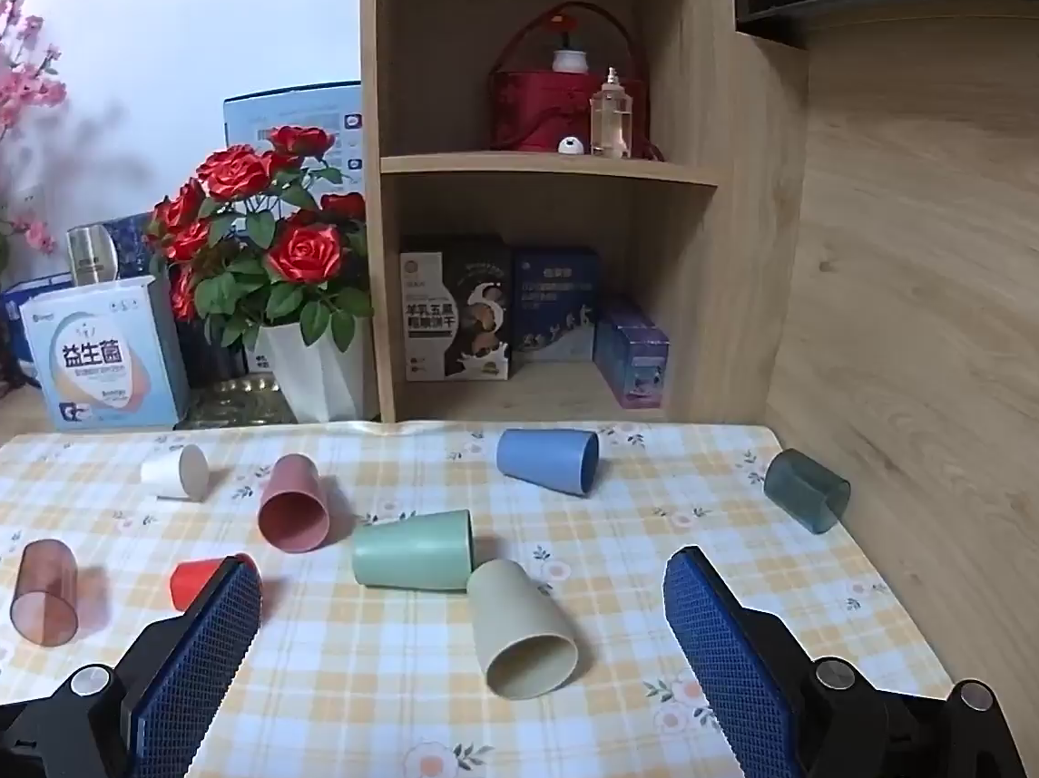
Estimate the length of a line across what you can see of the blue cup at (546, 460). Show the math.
Physical size ~ 6.5 cm
Edge pixels: (541, 485), (553, 429)
Size in pixels = sqrt((553 - 541)**2 + (485 - 429)**2) = 57 px
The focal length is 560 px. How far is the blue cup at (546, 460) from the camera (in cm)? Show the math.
Distance = focal length * physical size / size in pixels = 560 * 6.5 / 57 = 63.9 cm
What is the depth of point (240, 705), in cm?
38.3
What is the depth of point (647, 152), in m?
0.747
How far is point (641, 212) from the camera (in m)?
0.894
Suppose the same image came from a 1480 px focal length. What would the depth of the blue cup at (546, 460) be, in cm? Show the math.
Distance = focal length * physical size / size in pixels = 1480 * 6.5 / 57 = 168.8 cm
